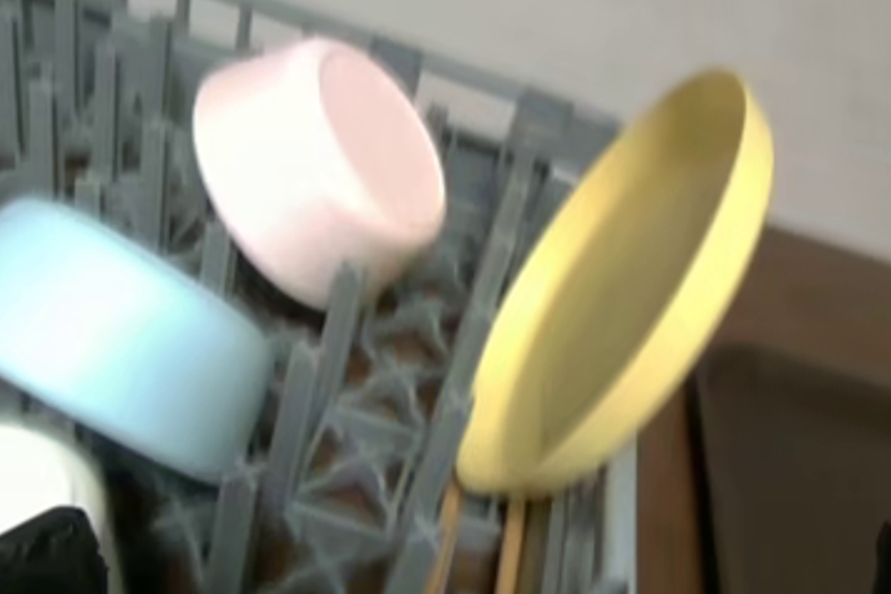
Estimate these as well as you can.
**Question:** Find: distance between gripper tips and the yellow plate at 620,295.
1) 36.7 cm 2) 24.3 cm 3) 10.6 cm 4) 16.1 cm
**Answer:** 2

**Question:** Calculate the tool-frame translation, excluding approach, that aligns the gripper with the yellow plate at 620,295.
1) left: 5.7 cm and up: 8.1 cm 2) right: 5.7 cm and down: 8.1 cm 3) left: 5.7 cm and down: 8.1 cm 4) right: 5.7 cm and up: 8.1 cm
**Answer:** 2

